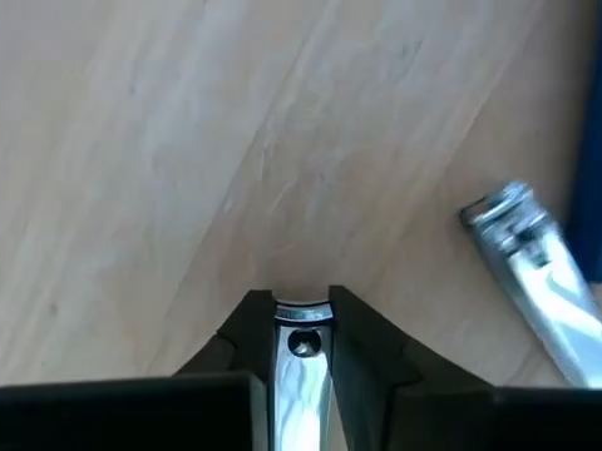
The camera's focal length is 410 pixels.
**Need depth of point (153, 196) from the camera. (Unit: m) Tell me briefly.**
The camera is 0.107 meters from point (153, 196).

**camera to point (97, 40) distance pls
(Unit: m) Tell me briefly.**
Roughly 0.100 meters from the viewpoint.

**How far are point (595, 311) and point (253, 197) from each other? (Unit: m) Tell me briefly.**
I'd say 0.091 meters.

**Please estimate how far point (340, 331) lies from point (153, 196). (Unit: m) Tell me briefly.**
Approximately 0.061 meters.

**Estimate how far from the lens point (340, 331) is. (Unit: m) Tell me briefly.**
Roughly 0.083 meters from the viewpoint.

**For this image, determine the depth of point (203, 177). (Unit: m) Tell me briefly.**
That's 0.107 meters.

